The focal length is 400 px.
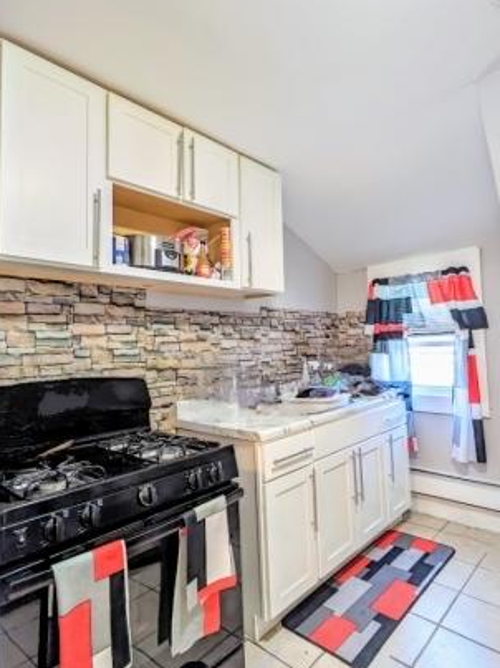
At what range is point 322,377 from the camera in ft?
10.1

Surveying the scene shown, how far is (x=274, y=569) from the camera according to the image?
1.78m

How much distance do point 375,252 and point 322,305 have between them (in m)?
0.61

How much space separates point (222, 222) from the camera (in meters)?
2.17

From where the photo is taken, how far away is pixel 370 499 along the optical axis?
7.93ft

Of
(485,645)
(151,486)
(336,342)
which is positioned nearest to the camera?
(151,486)

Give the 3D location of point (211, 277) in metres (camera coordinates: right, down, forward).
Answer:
(-0.20, -0.29, 2.07)

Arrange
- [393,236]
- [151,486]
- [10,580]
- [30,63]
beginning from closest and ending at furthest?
[10,580] < [151,486] < [30,63] < [393,236]

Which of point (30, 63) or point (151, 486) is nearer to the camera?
point (151, 486)

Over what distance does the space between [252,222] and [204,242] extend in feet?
1.03

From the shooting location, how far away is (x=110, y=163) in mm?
1646

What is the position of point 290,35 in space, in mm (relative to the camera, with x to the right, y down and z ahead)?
(158, -1146, 1499)

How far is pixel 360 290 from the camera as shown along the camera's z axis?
3442 millimetres

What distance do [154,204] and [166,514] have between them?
1410 millimetres

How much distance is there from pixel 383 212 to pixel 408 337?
100 centimetres

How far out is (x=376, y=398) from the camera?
8.46 ft

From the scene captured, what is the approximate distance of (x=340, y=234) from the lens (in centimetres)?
310

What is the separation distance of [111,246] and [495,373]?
102 inches

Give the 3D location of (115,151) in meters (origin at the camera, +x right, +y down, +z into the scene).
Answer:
(-0.55, -0.76, 1.66)

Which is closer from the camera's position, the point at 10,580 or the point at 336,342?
the point at 10,580

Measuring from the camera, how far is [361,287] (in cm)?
343

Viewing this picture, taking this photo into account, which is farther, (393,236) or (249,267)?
(393,236)

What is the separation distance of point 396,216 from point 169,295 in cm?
169
